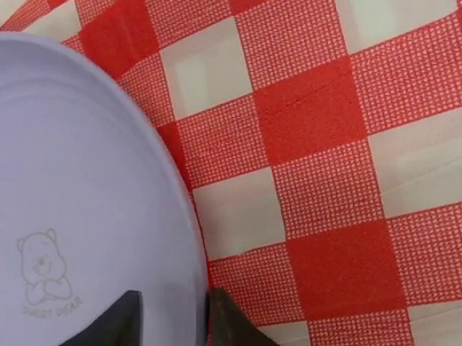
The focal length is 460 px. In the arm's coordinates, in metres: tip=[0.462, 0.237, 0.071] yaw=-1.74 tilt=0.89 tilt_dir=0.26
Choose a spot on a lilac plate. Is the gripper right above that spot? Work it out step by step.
Lilac plate: at (32, 203)
Spot straight below the gripper: (199, 289)
Offset right in the picture ~ -0.084 m
Offset up in the picture ~ 0.031 m
Picture right, in the arm's axes = (cos(yaw), sin(yaw)) = (cos(-1.74), sin(-1.74)) = (-0.168, -0.986)
Picture up, in the arm's axes = (-sin(yaw), cos(yaw)) = (0.986, -0.168)
Move = offset right * picture right + offset up * picture up = -0.084 * (-0.168, -0.986) + 0.031 * (0.986, -0.168) = (0.045, 0.078) m
Target = tip + move = (0.462, 0.237) + (0.045, 0.078) = (0.507, 0.315) m
Length of the move = sqrt(0.045**2 + 0.078**2) = 0.090 m
Lined up (within 0.02 m)? 0.090 >= 0.02, so no
